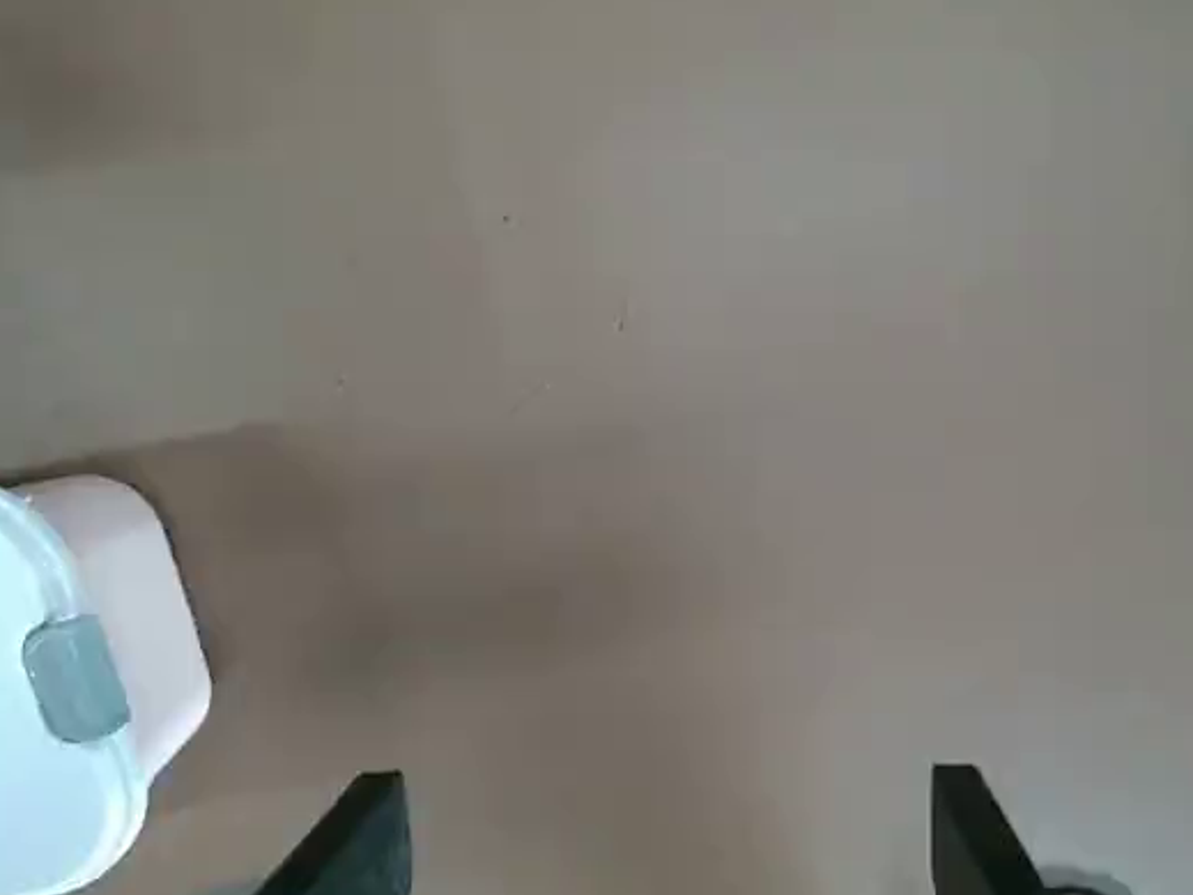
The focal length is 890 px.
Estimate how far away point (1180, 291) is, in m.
0.605
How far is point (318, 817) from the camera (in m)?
0.642
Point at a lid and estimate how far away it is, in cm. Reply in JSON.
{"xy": [67, 790], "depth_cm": 47.1}
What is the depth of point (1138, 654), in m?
0.648
